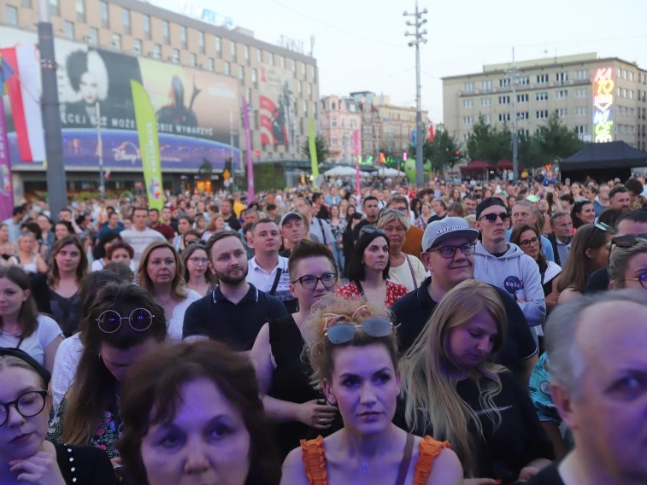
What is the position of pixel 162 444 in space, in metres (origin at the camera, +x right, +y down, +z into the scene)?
(-0.45, 0.56, 1.64)

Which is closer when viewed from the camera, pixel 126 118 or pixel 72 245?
pixel 72 245

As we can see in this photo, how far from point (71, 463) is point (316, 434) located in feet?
3.89

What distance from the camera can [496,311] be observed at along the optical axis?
2.78 m

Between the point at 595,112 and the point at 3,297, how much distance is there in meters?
55.5

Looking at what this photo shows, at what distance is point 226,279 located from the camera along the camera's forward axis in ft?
14.5

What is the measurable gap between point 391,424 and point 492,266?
2.88m

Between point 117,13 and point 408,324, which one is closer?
point 408,324

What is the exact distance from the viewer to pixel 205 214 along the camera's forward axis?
14.9m

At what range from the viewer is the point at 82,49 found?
46.7m

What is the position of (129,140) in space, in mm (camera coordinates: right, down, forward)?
(-17079, -8989, 51777)

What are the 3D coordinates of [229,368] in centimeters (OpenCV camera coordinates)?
(-28, 38, 176)

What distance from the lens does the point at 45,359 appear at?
13.7 feet

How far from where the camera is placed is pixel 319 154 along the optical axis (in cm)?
6419

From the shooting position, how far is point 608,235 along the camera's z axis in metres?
4.65

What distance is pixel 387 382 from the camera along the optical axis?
2.21 m

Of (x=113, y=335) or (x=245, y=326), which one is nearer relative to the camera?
(x=113, y=335)

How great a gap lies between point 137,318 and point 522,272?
10.2ft

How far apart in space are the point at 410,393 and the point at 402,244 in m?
3.39

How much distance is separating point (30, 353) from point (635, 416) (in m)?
3.90

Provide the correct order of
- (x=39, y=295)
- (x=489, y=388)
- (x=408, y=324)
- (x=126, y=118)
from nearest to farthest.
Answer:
(x=489, y=388) < (x=408, y=324) < (x=39, y=295) < (x=126, y=118)

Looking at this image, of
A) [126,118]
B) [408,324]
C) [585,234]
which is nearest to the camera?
[408,324]

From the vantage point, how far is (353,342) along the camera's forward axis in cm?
231
